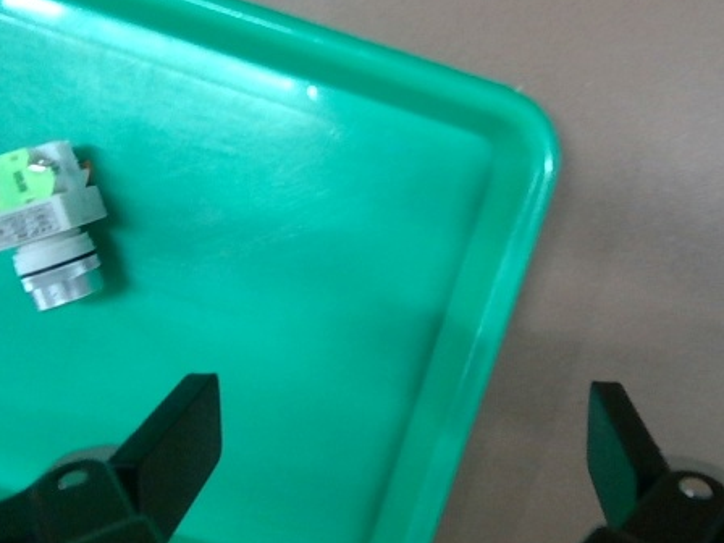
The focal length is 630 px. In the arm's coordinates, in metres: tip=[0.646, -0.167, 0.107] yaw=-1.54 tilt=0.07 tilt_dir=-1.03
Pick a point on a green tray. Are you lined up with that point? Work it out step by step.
Green tray: at (456, 319)
Going straight down, the gripper lands at: (407, 309)
Error right in the picture ≈ 0.021 m
Error up in the picture ≈ -0.003 m
Picture right, in the arm's axes = (cos(yaw), sin(yaw)) = (cos(-1.54), sin(-1.54)) = (0.031, -1.000)
Picture up, in the arm's axes = (-sin(yaw), cos(yaw)) = (1.000, 0.031)
Move = error right × picture right + error up × picture up = 0.021 × (0.031, -1.000) + (-0.003) × (1.000, 0.031) = (-0.002, -0.021) m
Goal = tip + move = (0.646, -0.167) + (-0.002, -0.021) = (0.644, -0.188) m
Distance to move = √((-0.002)² + (-0.021)²) = 0.021 m
Lined up (within 0.02 m)? 0.021 ≥ 0.02, so no
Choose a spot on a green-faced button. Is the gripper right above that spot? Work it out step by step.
Green-faced button: at (33, 225)
Going straight down, the gripper lands at: (407, 309)
Error right in the picture ≈ -0.138 m
Error up in the picture ≈ 0.044 m
Picture right, in the arm's axes = (cos(yaw), sin(yaw)) = (cos(-1.54), sin(-1.54)) = (0.031, -1.000)
Picture up, in the arm's axes = (-sin(yaw), cos(yaw)) = (1.000, 0.031)
Move = error right × picture right + error up × picture up = -0.138 × (0.031, -1.000) + 0.044 × (1.000, 0.031) = (0.040, 0.139) m
Goal = tip + move = (0.646, -0.167) + (0.040, 0.139) = (0.686, -0.028) m
Distance to move = √(0.040² + 0.139²) = 0.145 m
Lined up (within 0.02 m)? 0.145 ≥ 0.02, so no
